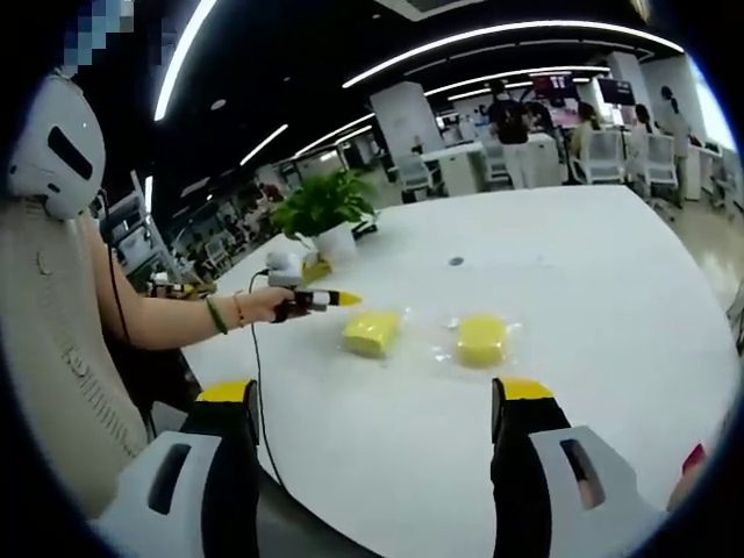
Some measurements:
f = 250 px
Question: Would you say the squarer block at pixel (372, 334) is narrower than 18 cm? Answer yes or no.
Answer: yes

Question: To bring the potted plant to the rounder block at pixel (481, 338), is the motion to the right or to the left in the image?
Answer: right

Question: In the displayed image, does the potted plant lie down or up relative to the rounder block at pixel (481, 338)?
Answer: up

Question: Depth from the camera, the squarer block at pixel (372, 334) as reference: is the potted plant closer or farther?
Answer: farther

